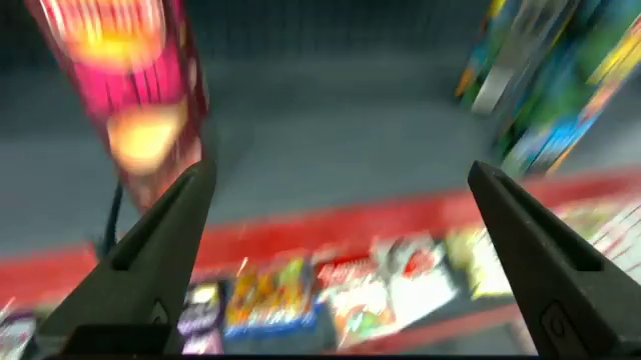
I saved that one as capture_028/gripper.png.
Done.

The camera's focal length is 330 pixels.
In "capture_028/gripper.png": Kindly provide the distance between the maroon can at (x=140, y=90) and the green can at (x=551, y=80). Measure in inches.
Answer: Around 12.8 inches.
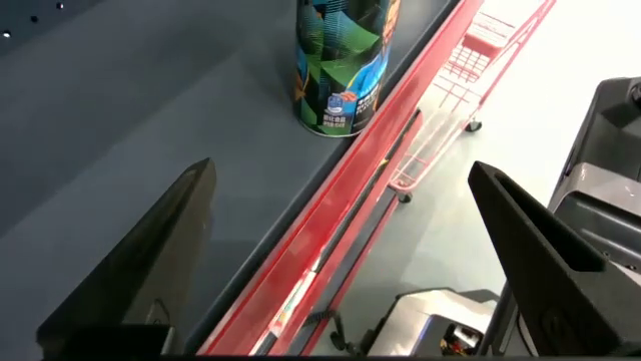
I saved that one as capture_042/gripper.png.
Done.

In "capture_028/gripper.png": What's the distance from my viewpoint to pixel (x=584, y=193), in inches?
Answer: 13.6 inches, roughly.
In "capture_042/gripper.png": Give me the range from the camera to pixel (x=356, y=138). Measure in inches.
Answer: Somewhere near 10.3 inches.
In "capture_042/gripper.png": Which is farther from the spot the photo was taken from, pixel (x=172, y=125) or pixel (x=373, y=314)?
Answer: The more distant is pixel (x=373, y=314).
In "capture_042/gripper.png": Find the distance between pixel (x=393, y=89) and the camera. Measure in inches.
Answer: It's 11.5 inches away.
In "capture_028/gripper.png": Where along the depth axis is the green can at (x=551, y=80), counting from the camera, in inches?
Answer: Maybe 11.3 inches.
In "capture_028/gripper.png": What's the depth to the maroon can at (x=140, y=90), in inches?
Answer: Approximately 7.4 inches.
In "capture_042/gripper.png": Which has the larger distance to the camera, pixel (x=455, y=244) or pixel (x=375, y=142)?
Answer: It's pixel (x=455, y=244).
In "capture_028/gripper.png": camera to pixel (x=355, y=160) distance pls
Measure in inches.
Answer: It's 13.0 inches away.
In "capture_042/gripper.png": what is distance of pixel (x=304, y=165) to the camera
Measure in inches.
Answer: I'd estimate 9.7 inches.
